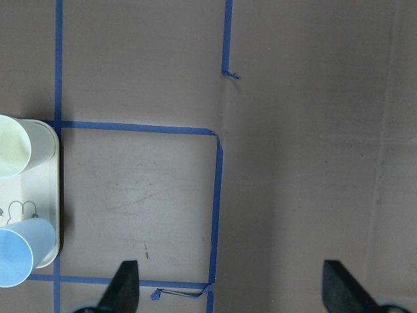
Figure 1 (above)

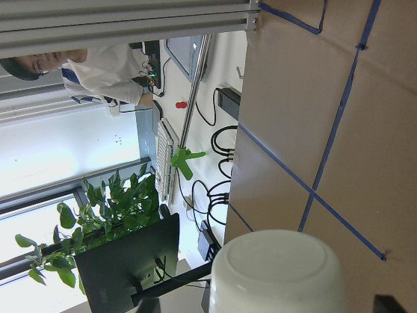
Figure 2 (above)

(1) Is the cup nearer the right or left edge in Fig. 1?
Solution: left
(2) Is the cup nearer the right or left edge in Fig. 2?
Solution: right
